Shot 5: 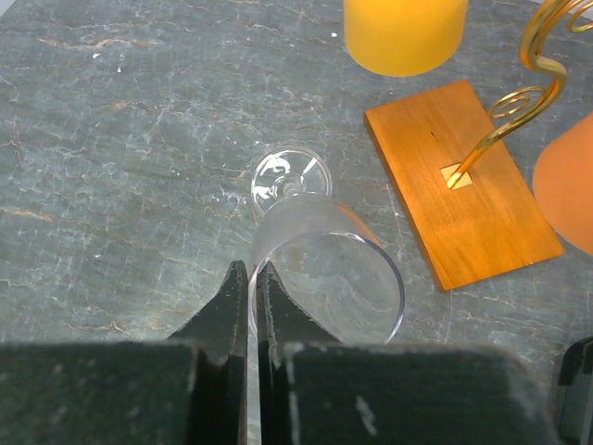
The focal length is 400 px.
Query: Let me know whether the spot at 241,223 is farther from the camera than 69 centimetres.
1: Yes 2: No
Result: 2
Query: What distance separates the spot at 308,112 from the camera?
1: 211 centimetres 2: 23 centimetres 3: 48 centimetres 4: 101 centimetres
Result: 3
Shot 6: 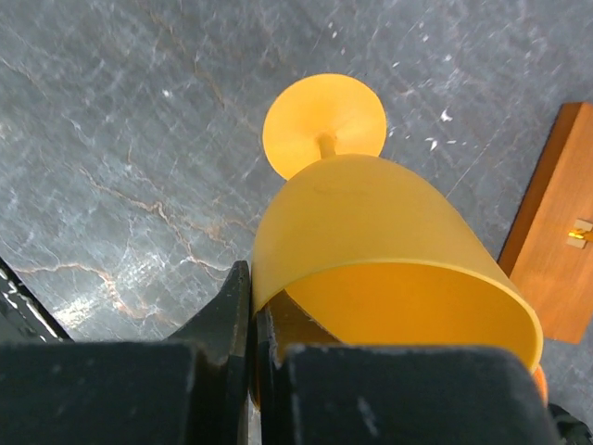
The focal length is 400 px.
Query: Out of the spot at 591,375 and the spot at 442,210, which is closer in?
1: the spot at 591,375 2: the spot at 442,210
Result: 2
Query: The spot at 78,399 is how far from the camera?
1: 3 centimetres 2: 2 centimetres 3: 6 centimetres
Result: 1
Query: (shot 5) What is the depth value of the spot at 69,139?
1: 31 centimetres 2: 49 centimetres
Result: 2
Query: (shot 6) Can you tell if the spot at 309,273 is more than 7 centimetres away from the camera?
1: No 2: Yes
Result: 2
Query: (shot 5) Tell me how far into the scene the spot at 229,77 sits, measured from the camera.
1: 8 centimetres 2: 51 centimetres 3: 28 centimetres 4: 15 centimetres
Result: 2
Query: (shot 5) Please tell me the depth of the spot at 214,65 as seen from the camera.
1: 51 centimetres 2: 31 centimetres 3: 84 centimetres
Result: 1
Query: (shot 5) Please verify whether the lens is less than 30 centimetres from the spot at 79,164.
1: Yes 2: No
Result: 2
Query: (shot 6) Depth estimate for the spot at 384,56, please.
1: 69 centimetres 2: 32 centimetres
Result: 2
